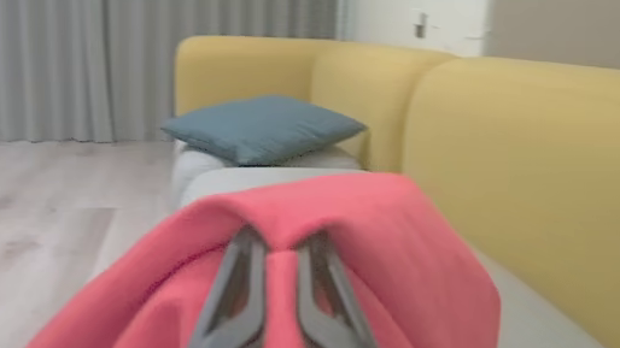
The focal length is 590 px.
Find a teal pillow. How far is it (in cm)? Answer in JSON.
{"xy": [262, 131], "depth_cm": 168.9}
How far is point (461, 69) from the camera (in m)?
1.412
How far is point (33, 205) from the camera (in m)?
2.364
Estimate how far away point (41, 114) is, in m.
3.546
